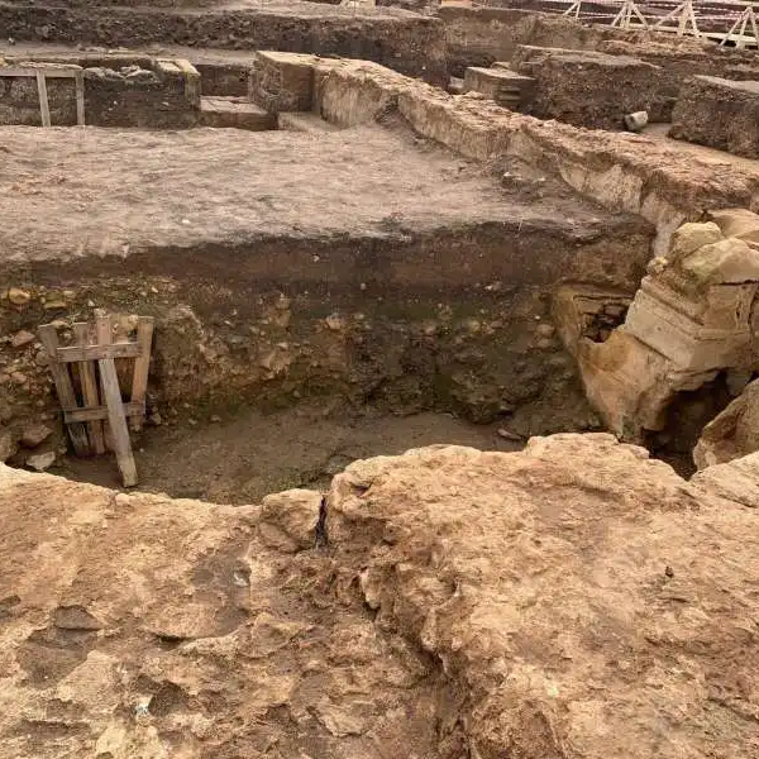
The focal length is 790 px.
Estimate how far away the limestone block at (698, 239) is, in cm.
458.6
